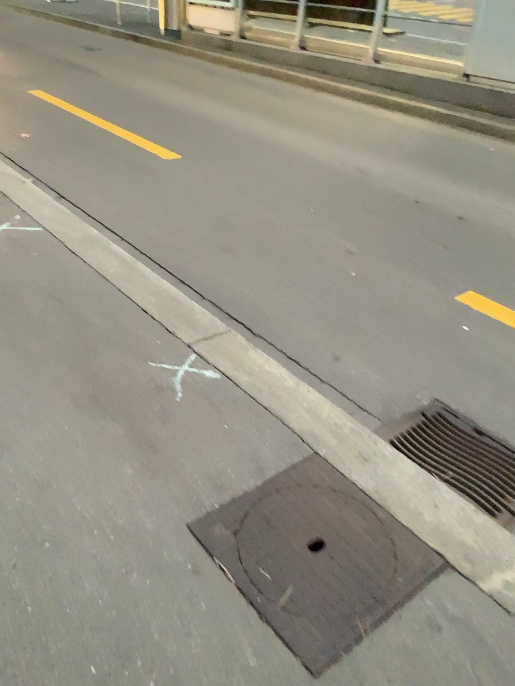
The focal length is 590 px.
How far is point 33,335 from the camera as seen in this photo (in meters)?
2.41

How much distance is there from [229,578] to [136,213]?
285 cm

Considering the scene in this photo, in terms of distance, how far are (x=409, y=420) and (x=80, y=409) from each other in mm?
1250

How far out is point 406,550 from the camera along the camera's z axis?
5.47ft

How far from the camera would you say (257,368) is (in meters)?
2.38

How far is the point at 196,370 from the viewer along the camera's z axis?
2.31 m

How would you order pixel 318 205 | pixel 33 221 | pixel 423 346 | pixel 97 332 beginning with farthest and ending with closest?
pixel 318 205 > pixel 33 221 > pixel 423 346 > pixel 97 332

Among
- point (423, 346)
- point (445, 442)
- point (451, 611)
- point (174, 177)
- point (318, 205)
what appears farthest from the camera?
point (174, 177)

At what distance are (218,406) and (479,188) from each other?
11.7 feet

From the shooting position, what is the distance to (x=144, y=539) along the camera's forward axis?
5.27ft

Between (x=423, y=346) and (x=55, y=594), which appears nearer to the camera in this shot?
(x=55, y=594)

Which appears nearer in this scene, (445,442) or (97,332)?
(445,442)

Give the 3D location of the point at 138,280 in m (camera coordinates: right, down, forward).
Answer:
(-0.60, -0.32, 2.94)

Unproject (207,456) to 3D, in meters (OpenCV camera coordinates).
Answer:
(-0.16, 0.37, 1.91)

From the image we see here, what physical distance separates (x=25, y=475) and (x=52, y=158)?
3.65 meters

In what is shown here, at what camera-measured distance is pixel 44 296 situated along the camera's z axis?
8.85 ft

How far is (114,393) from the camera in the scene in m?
2.13

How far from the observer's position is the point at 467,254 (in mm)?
3658

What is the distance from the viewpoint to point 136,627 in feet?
4.58

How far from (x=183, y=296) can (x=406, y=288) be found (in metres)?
1.23

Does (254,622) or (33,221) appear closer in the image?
(254,622)

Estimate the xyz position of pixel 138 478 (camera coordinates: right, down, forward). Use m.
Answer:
(-0.36, 0.41, 1.79)

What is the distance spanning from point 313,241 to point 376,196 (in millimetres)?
1072
